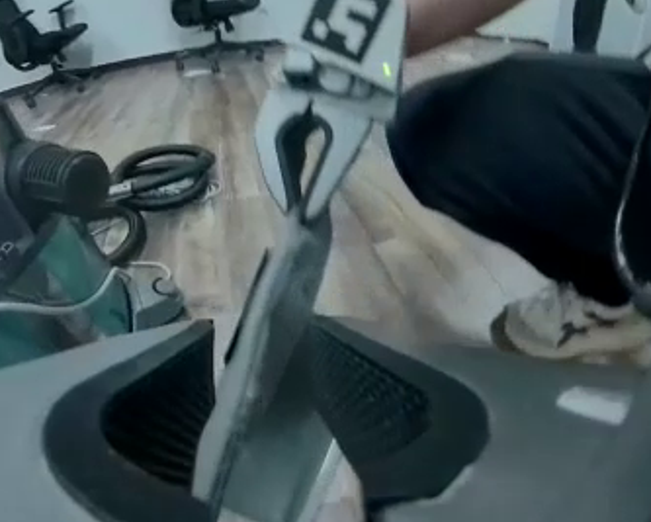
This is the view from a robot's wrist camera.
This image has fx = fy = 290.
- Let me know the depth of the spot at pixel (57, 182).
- roughly 13 cm
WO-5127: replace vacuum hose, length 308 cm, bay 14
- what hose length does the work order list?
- 308 cm
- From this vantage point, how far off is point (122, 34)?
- roughly 142 cm
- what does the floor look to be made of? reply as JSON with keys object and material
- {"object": "floor", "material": "wood or wood-look planks"}
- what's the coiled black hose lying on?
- It's lying on the wood-look floor.
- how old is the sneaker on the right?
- Can't tell the shoe's age from a photo.
